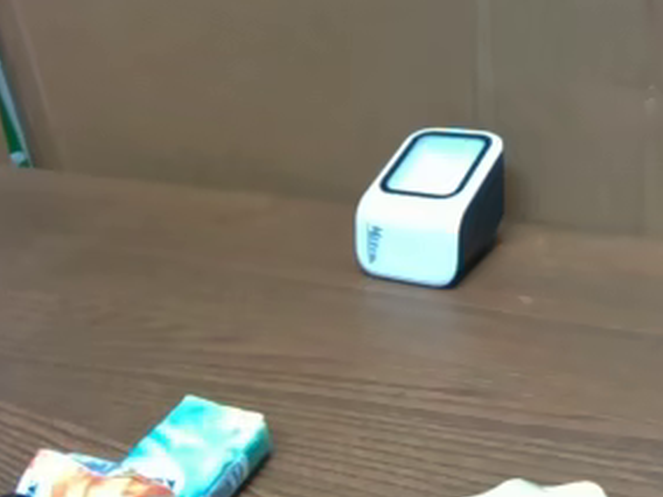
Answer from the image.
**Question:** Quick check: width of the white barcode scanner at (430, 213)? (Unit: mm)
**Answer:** approx. 117 mm

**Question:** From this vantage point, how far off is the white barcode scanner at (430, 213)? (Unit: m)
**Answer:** approx. 0.560 m

